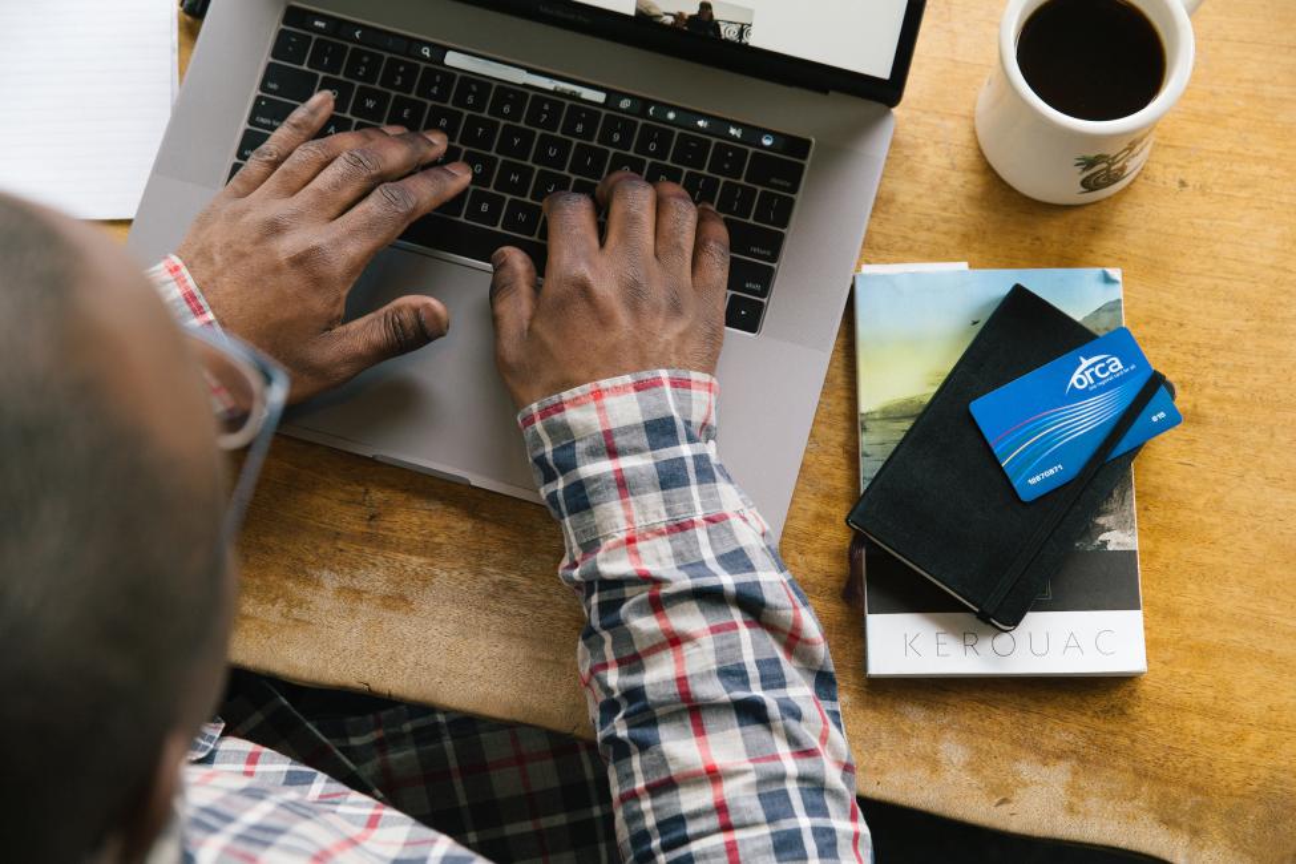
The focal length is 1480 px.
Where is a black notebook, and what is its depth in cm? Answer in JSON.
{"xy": [972, 487], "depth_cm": 71.9}
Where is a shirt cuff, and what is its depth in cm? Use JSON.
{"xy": [628, 455], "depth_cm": 69.5}
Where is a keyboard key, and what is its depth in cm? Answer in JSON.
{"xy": [469, 239], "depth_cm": 74.4}
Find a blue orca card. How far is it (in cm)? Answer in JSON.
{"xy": [1072, 412], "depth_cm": 72.3}
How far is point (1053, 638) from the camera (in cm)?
72.1
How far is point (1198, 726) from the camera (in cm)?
72.3
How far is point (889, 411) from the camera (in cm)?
74.2
